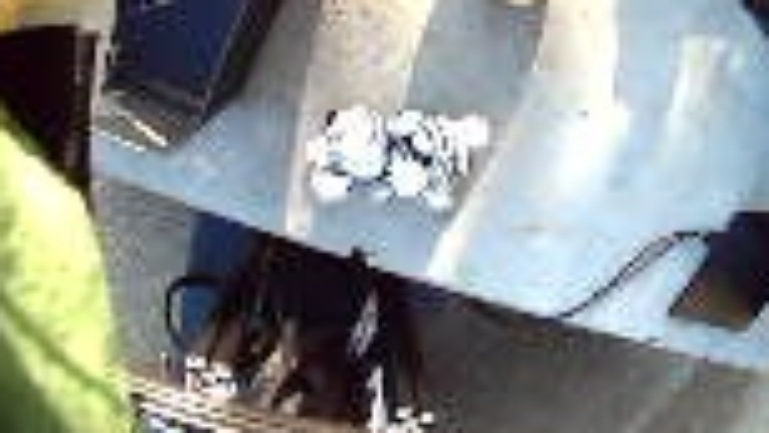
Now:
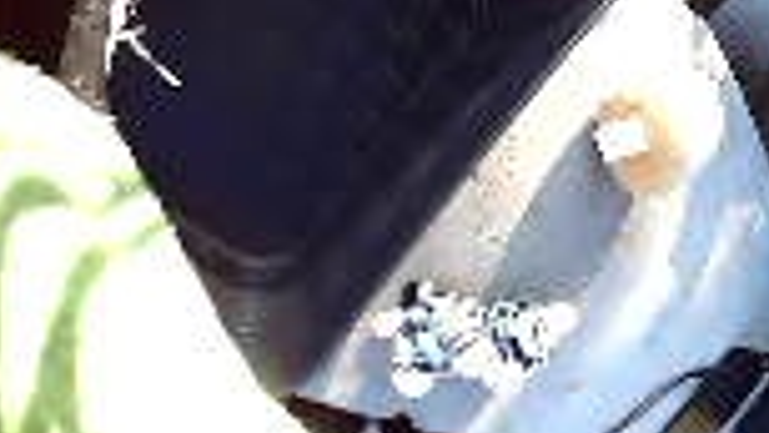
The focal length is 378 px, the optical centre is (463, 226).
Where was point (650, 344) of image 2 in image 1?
[618, 187]
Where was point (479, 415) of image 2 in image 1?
[436, 253]
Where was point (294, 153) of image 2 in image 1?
[224, 21]
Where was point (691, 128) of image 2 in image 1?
out of view
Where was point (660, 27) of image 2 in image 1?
out of view
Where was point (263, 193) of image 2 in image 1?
[209, 54]
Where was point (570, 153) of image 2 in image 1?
out of view
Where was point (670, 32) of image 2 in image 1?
out of view
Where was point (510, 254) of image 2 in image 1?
[417, 80]
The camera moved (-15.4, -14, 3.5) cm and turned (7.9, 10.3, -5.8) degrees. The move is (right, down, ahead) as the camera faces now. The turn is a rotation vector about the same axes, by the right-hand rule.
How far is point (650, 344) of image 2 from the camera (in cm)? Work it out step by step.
Match in image 1: (618, 187)
Lens distortion: too large to triangulate
Depth: about 52.4 cm
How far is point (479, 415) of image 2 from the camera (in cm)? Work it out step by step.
Match in image 1: (436, 253)
Lens distortion: too large to triangulate
Depth: about 44.9 cm
